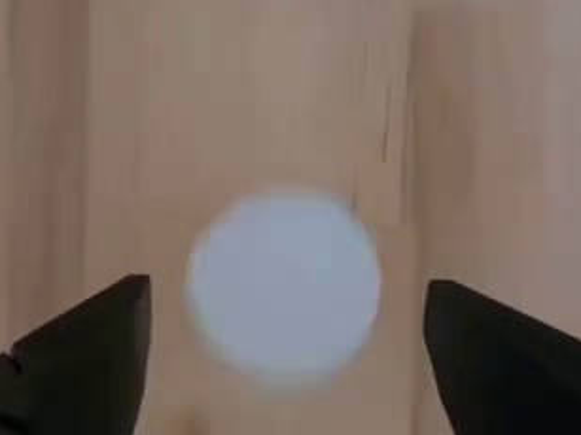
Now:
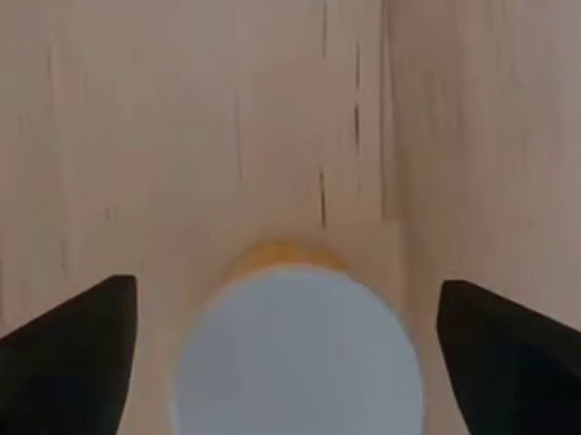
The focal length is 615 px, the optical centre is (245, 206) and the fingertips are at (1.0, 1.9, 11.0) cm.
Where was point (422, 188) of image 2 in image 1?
[434, 199]
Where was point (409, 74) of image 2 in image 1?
[427, 110]
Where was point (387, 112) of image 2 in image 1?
[408, 137]
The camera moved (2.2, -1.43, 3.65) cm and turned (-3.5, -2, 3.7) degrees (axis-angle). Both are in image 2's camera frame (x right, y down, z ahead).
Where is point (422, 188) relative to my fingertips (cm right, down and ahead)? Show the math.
In image 1: (434, 199)
Lens distortion: small
Without the rotation = (434, 199) rotated by (3.5, 2, -3.7) degrees = (456, 148)
Shift in y = 148 - 188 = -40 px
Pixels from centre = 148 - 206 = -58 px
Depth = (focal length * move down - pixels from centre * move ahead) / shift = (615 * (-1.43) - (-58) * 3.65) / (-40) = (-879.45 - (-211.7)) / (-40) = -667.75 / (-40) = 16.7 cm
Right of the camera = (x - centre x) * depth / focal length = (422 - 245) * 16.7 / 615 = 4.8 cm
Down from the camera = (y - centre y) * depth / focal length = (188 - 206) * 16.7 / 615 = -0.5 cm
From the fingertips = (right, down, depth) - fingertips = (4.8, -0.5, 16.7) - (1.0, 1.9, 11.0) = (3.8, -2.4, 5.7) cm
Between the fingers? no
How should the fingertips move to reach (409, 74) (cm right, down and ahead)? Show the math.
In image 1: (427, 110)
Lens distortion: small
Without the rotation = (427, 110) rotated by (3.5, 2, -3.7) degrees = (445, 57)
Shift in x = 445 - 409 = 36 px
Pixels from centre = 445 - 245 = 200 px
Depth = (focal length * move right - pixels from centre * move ahead) / shift = (615 * 2.2 - 200 * 3.65) / 36 = (1353 - 730) / 36 = 623 / 36 = 17.3 cm
Right of the camera = (x - centre x) * depth / focal length = (409 - 245) * 17.3 / 615 = 4.6 cm
Down from the camera = (y - centre y) * depth / focal length = (74 - 206) * 17.3 / 615 = -3.7 cm
From the fingertips = (right, down, depth) - fingertips = (4.6, -3.7, 17.3) - (1.0, 1.9, 11.0) = (3.6, -5.6, 6.3) cm
Between the fingers? no
